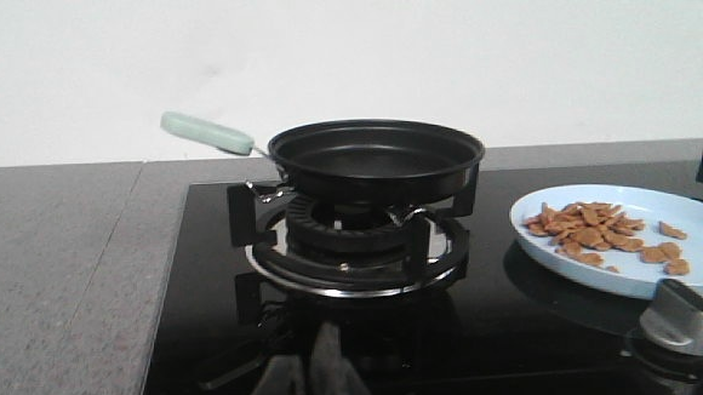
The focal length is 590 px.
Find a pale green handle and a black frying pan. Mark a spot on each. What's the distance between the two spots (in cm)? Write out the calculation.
Pale green handle: pixel (198, 130), depth ≈ 40.7 cm
Black frying pan: pixel (367, 162), depth ≈ 50.9 cm
Offset across the image ≈ 12.5 cm
Depth offset = 50.9 - 40.7 = 10.2 cm
Distance = √(offset across the image² + depth offset²) = √(12.5² + 10.2²) = 16.1 cm
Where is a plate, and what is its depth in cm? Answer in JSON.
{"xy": [636, 278], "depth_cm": 39.8}
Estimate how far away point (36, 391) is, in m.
0.34
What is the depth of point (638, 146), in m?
0.74
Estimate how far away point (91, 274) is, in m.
0.47
